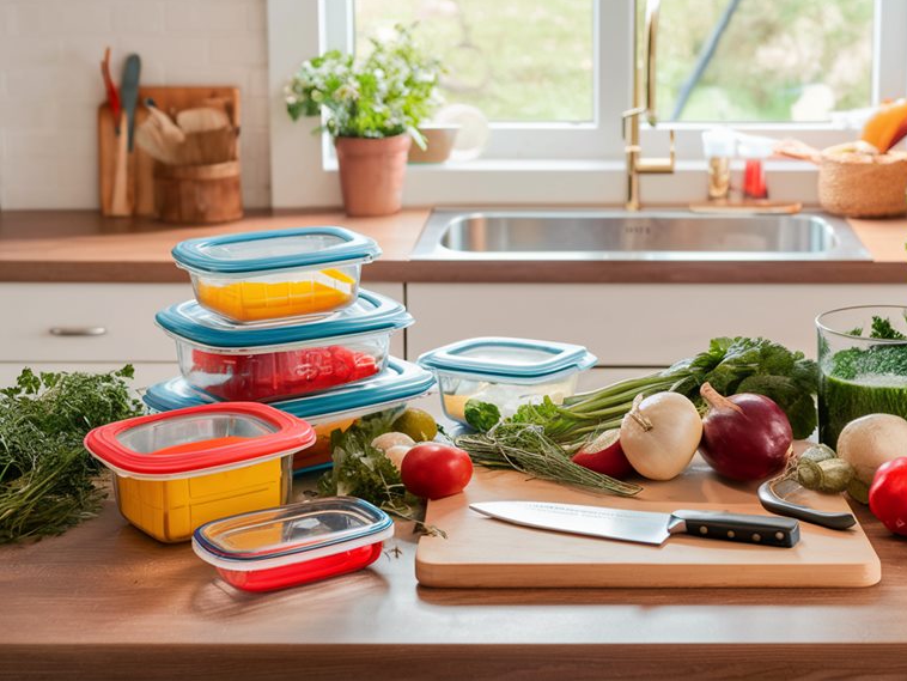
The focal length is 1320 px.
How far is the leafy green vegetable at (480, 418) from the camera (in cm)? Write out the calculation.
Edges: (464, 415), (502, 415)
True size ≈ 4.9 cm
Apparent size = 502 - 464 = 38 px
Distance from the camera = focal length * true size / apparent size = 1320 * 4.9 / 38 = 170.2 cm
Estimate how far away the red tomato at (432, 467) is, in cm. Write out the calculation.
Edges: (399, 469), (474, 469)
True size ≈ 8.4 cm
Apparent size = 474 - 399 = 75 px
Distance from the camera = focal length * true size / apparent size = 1320 * 8.4 / 75 = 147.8 cm
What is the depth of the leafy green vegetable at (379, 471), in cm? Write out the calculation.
Edges: (420, 410), (421, 535)
True size ≈ 14.1 cm
Apparent size = sqrt((421 - 420)^2 + (535 - 410)^2) = 125 px
Distance from the camera = focal length * true size / apparent size = 1320 * 14.1 / 125 = 148.9 cm
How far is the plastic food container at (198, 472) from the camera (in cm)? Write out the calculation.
Edges: (111, 481), (315, 441)
True size ≈ 22.0 cm
Apparent size = sqrt((315 - 111)^2 + (481 - 441)^2) = 208 px
Distance from the camera = focal length * true size / apparent size = 1320 * 22.0 / 208 = 139.6 cm
